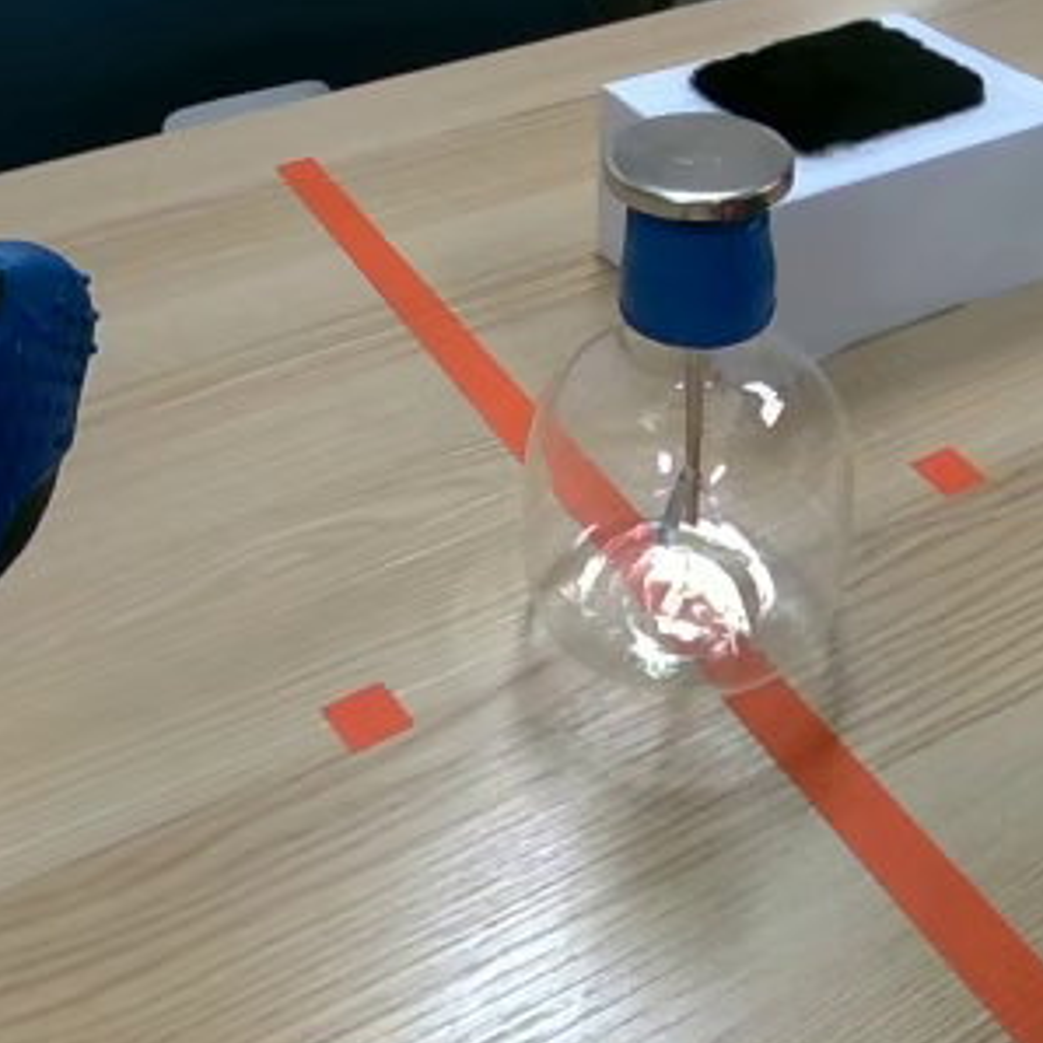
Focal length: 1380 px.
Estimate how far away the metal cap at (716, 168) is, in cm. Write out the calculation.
Real size: about 4.5 cm
Endpoints: (607, 168), (792, 168)
Size in the image = 792 - 607 = 185 px
Depth = focal length * real size / size in the image = 1380 * 4.5 / 185 = 33.6 cm
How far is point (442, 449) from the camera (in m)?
0.490
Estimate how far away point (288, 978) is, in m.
0.329
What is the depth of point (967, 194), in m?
0.523
